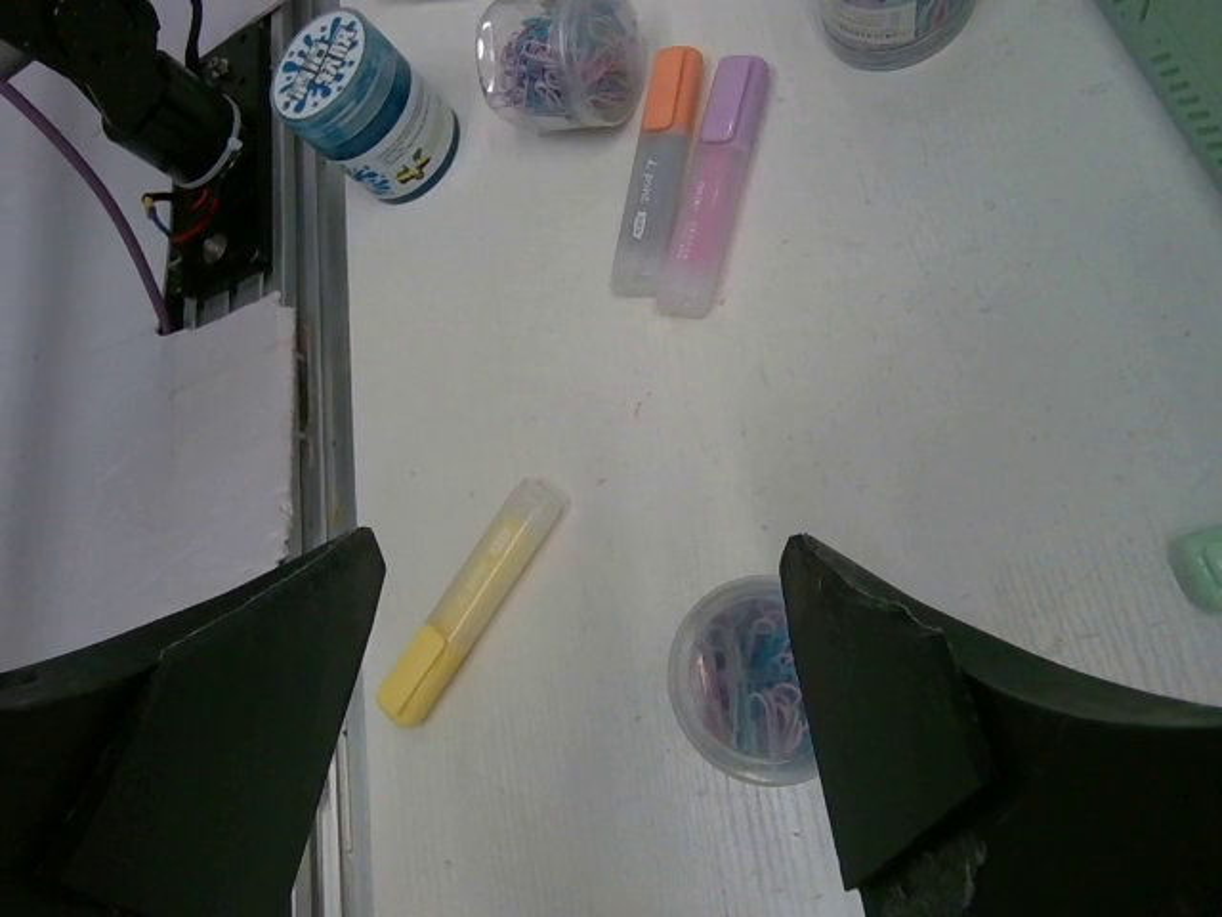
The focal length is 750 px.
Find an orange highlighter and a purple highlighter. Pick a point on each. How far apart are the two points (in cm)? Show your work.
Orange highlighter: at (669, 125), depth ≈ 32.4 cm
Purple highlighter: at (697, 253), depth ≈ 30.6 cm
Offset across the image ≈ 6.2 cm
Depth offset = 32.4 - 30.6 = 1.8 cm
Straight-line distance = √(offset across the image² + depth offset²) = √(6.2² + 1.8²) = 6.5 cm
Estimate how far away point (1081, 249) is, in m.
0.26
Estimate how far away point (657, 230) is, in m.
0.32
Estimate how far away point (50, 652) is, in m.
0.45
